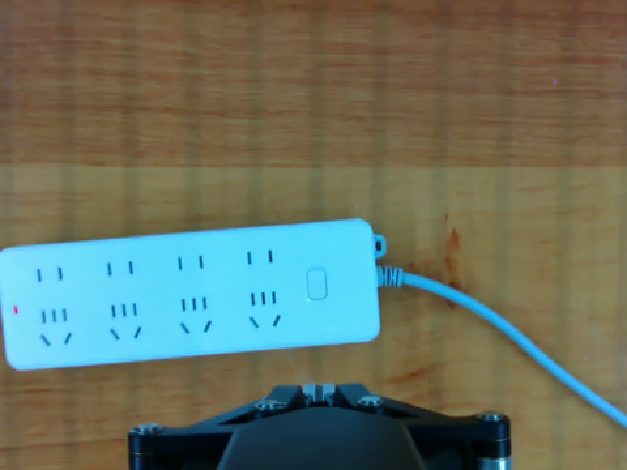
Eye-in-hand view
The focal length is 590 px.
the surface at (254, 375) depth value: 39 centimeters
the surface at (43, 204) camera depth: 39 centimeters
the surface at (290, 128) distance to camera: 38 centimeters
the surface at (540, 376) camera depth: 38 centimeters
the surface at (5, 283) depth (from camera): 36 centimeters
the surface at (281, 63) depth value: 38 centimeters
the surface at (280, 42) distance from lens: 38 centimeters
